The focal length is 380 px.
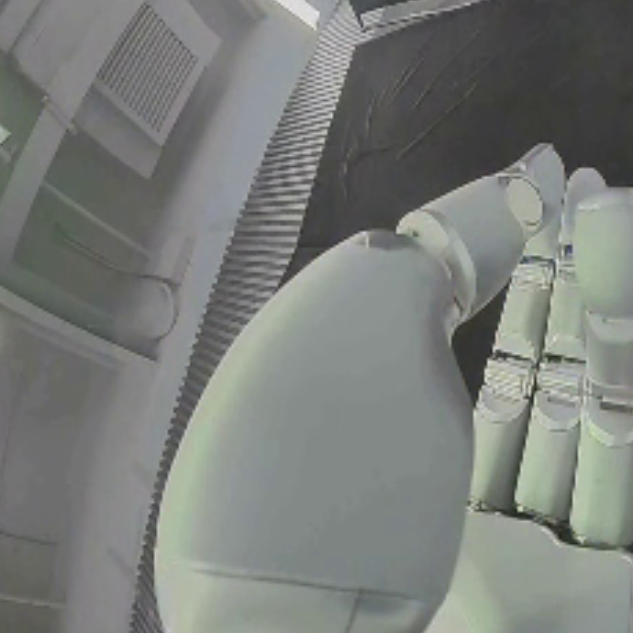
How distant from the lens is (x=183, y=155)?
175.3cm

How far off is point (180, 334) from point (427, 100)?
4.008 feet

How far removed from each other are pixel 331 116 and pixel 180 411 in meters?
1.028

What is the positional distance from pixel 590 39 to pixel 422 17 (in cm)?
60.4

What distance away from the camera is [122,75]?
154.6cm

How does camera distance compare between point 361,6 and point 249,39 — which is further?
point 249,39

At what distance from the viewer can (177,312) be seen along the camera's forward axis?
5.435 feet

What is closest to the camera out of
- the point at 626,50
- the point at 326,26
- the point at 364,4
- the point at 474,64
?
the point at 626,50

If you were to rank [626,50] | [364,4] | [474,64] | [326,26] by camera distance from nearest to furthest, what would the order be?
1. [626,50]
2. [474,64]
3. [364,4]
4. [326,26]

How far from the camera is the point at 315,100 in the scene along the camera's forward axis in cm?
135.0

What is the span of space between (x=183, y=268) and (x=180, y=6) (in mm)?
1026

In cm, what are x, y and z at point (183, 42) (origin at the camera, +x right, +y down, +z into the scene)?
(-72.5, -103.9, 167.9)

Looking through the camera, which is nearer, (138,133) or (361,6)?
(361,6)

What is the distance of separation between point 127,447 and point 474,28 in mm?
1799

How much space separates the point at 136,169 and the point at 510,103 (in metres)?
1.628

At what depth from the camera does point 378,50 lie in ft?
3.895

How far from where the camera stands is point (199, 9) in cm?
169.0

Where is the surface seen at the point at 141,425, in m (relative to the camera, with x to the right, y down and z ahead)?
(-0.765, 0.364, 1.573)

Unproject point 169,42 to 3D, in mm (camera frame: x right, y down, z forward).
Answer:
(-780, -1017, 1639)

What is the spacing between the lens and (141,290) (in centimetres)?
167.2

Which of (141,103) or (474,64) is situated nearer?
(474,64)

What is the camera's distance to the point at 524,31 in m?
0.788

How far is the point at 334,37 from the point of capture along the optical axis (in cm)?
143.3
